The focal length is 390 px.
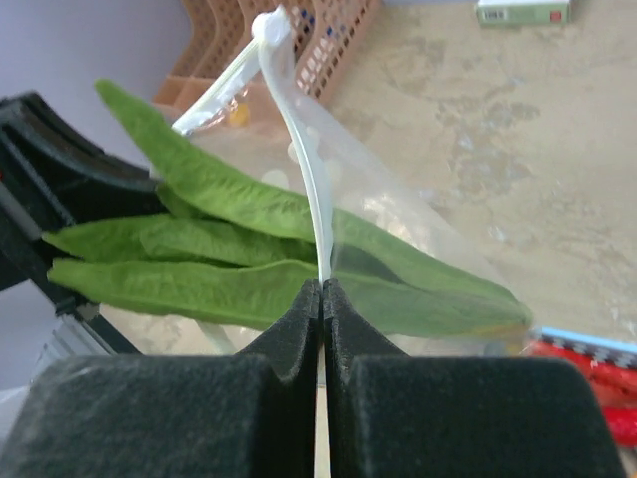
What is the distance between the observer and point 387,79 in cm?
60.3

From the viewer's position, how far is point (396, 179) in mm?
518

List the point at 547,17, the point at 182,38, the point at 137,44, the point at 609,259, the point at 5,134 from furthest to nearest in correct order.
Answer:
the point at 182,38, the point at 137,44, the point at 547,17, the point at 609,259, the point at 5,134

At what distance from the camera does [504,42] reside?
1.725 feet

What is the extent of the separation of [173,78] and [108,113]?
0.440 feet

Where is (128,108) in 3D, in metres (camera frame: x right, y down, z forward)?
(-0.085, -0.058, 0.175)

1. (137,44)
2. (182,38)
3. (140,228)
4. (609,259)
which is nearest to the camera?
(140,228)

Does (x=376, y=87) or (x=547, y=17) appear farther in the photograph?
(x=376, y=87)

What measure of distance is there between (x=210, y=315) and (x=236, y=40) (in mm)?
706

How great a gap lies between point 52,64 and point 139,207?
1.959ft

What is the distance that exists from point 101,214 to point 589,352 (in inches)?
13.71

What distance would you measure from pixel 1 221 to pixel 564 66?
0.568m

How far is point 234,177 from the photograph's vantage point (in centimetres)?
18.8

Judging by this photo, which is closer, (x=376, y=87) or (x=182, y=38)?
(x=376, y=87)

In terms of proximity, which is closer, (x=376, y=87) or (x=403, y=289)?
(x=403, y=289)

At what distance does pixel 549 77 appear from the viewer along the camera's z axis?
475mm

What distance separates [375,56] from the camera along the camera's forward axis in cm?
63.4

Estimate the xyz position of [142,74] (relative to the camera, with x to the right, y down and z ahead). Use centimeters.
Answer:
(-32.8, -30.6, 73.3)

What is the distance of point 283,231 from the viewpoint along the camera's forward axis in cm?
17.2

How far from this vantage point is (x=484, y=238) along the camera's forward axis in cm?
43.6

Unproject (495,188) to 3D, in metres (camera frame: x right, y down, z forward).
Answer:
(0.206, -0.059, 0.452)

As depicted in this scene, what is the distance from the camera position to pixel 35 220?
0.168m

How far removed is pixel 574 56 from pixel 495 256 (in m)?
0.273
